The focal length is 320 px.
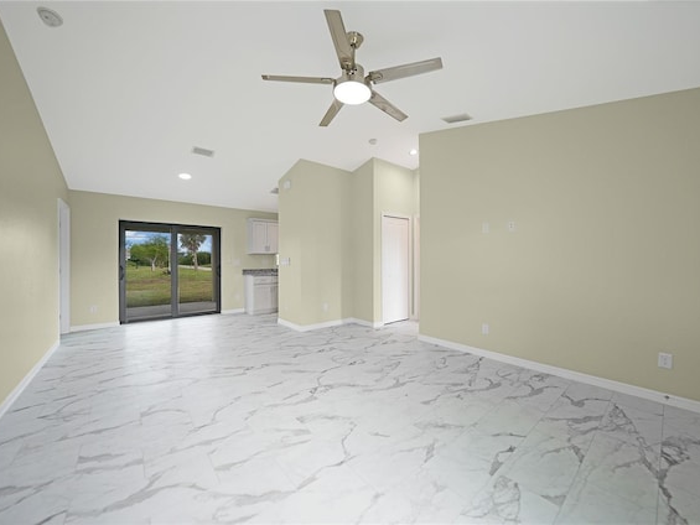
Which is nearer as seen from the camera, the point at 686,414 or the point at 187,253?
the point at 686,414

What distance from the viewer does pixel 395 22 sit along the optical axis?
2386 millimetres

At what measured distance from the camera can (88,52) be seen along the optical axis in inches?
107

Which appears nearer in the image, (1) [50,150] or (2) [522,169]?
(2) [522,169]

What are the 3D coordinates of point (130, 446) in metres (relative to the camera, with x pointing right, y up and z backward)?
(-1.40, -1.18, -2.08)

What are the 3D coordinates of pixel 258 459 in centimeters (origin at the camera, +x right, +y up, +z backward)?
(-55, -119, -192)

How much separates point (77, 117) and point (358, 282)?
4.32 m

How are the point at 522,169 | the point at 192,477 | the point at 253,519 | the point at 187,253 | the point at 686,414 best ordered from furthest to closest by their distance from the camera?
the point at 187,253
the point at 522,169
the point at 686,414
the point at 192,477
the point at 253,519

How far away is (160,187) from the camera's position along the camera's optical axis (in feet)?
18.7

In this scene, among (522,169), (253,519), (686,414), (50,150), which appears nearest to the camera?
(253,519)

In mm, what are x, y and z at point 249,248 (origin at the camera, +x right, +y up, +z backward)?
(-2279, 325, -7305)

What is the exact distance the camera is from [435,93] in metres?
3.24

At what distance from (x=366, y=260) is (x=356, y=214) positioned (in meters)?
0.89

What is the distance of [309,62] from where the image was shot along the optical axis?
2916 mm

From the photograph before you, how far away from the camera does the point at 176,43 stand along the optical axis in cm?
265

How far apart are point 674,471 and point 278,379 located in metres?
2.95

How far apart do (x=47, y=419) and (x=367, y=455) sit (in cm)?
247

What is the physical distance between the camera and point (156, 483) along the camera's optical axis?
1.73 meters

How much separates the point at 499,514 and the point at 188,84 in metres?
4.13

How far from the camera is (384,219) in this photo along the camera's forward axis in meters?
5.57

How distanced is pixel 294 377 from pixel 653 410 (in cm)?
309

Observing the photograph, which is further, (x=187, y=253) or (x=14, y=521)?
(x=187, y=253)

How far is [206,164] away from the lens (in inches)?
198
